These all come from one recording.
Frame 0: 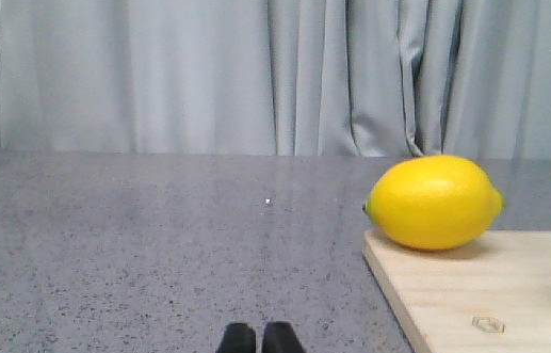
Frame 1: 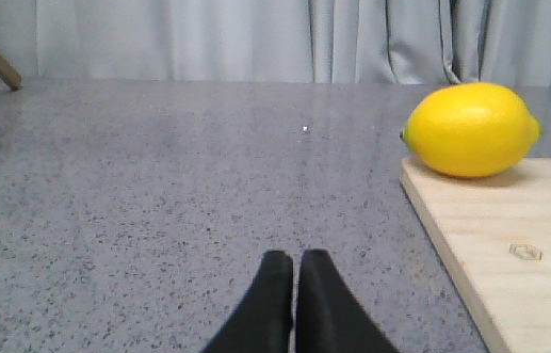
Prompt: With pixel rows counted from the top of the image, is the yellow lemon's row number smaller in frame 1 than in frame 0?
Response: Yes

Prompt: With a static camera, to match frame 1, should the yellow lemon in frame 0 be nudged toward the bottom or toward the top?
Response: Toward the top

